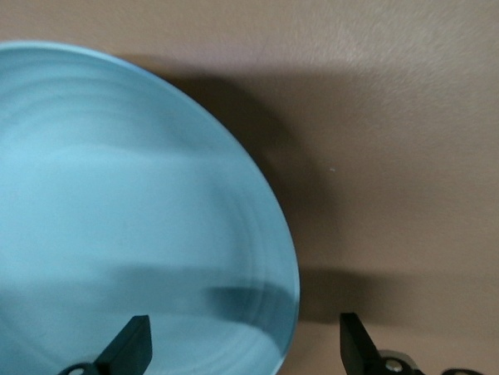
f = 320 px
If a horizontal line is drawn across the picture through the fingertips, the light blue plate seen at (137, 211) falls above it.
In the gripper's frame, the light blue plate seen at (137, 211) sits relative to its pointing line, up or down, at 5 centimeters up.
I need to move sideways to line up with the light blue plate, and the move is 5 centimeters to the left.
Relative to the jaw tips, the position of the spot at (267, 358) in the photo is lower.
